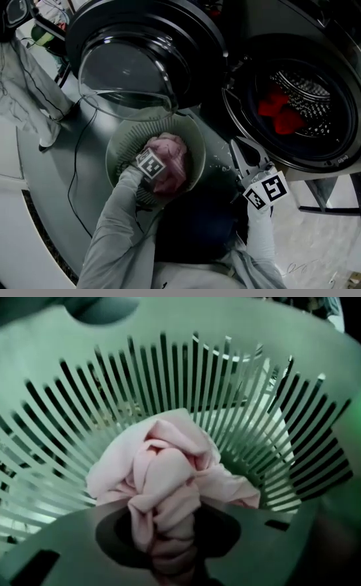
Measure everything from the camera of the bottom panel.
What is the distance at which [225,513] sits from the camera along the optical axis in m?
0.061

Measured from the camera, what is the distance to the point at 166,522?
6.8 centimetres

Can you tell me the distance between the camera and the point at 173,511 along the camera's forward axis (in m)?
0.072

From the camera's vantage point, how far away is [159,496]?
73mm

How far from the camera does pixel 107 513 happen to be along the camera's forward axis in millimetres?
52
